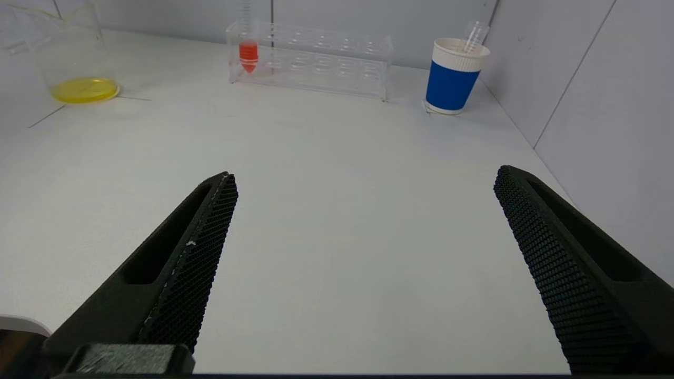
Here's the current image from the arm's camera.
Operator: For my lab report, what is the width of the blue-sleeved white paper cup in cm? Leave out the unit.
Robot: 6.3
